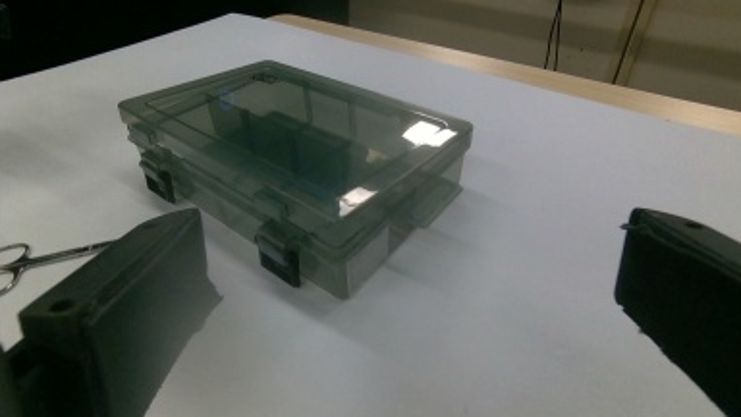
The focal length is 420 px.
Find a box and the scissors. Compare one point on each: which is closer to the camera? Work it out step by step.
Box: pixel (301, 166), depth ≈ 28.8 cm
Scissors: pixel (12, 257), depth ≈ 24.6 cm
Depths: 24.6 < 28.8
Answer: scissors
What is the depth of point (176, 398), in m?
0.180
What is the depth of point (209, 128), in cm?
33.4
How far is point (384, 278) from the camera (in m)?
0.230
